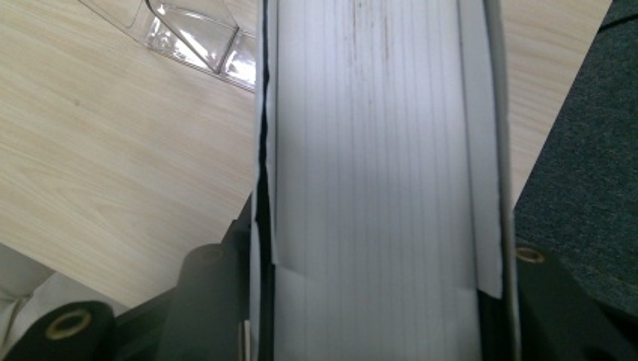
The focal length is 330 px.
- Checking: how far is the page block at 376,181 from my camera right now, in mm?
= 67
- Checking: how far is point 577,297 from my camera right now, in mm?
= 60
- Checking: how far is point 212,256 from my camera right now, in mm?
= 75
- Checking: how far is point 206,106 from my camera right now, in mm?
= 293
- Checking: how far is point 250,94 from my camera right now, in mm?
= 290
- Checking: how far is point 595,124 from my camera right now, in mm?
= 895
